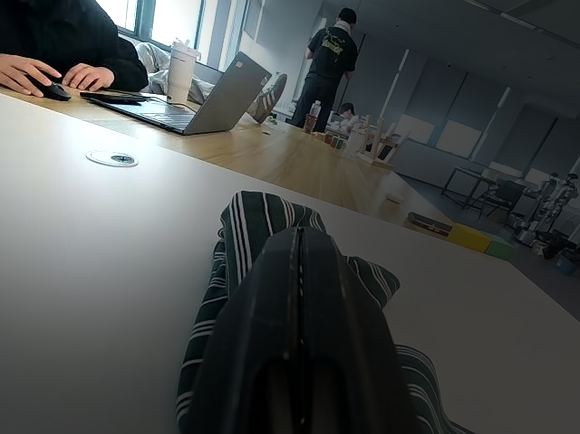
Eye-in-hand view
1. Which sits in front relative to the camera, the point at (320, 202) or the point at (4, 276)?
the point at (4, 276)
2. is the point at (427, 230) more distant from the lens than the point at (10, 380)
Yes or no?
yes
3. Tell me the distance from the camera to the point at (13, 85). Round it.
about 54 centimetres
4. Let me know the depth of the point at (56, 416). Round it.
about 12 centimetres
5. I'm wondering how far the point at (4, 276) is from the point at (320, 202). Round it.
about 41 centimetres
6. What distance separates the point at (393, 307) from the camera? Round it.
about 28 centimetres
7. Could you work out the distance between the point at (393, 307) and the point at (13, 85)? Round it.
about 81 centimetres
